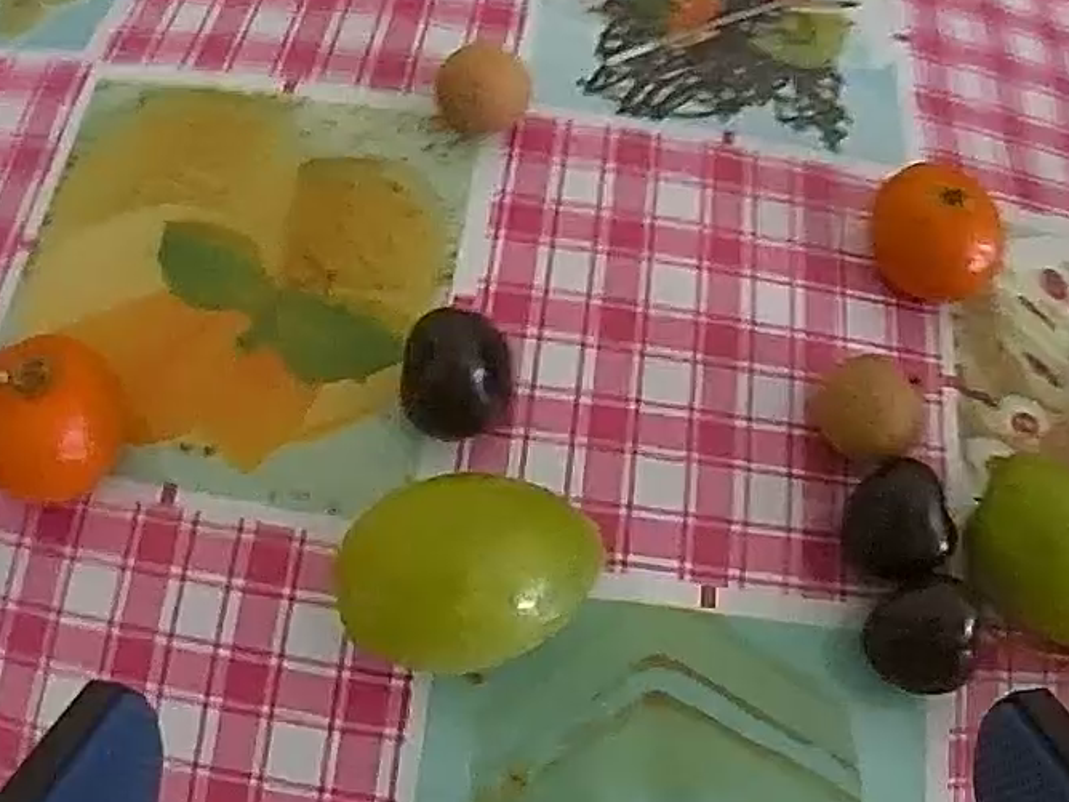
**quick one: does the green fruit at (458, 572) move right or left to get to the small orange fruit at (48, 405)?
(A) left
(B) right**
(A)

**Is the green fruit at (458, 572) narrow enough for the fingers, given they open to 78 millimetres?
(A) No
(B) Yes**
(B)

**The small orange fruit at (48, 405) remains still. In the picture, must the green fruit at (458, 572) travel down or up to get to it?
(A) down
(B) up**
(B)

